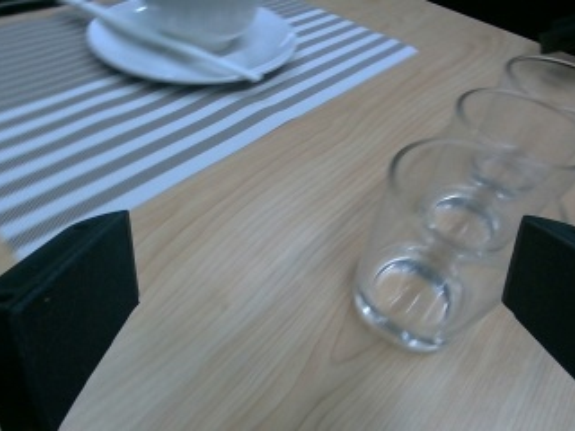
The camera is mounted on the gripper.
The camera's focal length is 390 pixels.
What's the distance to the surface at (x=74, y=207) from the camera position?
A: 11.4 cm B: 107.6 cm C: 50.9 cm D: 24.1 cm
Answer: D
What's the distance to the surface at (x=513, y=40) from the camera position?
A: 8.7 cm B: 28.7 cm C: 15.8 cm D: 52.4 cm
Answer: D
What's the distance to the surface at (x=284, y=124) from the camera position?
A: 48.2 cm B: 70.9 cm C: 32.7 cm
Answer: C
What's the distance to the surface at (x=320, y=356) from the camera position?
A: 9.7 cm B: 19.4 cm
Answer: B
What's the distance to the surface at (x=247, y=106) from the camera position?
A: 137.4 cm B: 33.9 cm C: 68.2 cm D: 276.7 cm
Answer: B
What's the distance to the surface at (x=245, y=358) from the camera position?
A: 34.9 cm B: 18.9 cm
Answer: B
